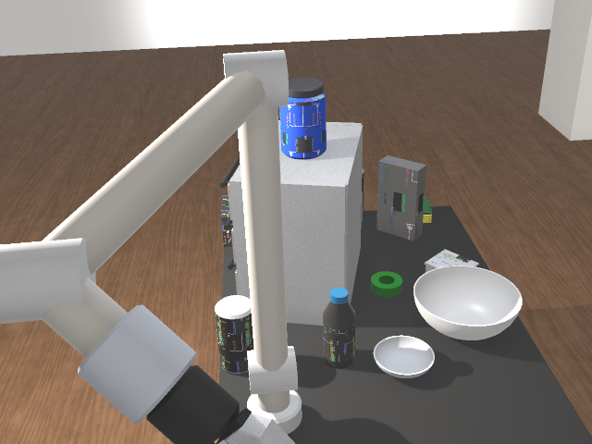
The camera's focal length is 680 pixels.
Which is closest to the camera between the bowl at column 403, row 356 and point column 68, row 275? point column 68, row 275
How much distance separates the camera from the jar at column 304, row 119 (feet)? around 3.9 feet
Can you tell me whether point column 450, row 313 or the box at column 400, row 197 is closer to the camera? point column 450, row 313
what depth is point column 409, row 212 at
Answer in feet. around 4.9 feet
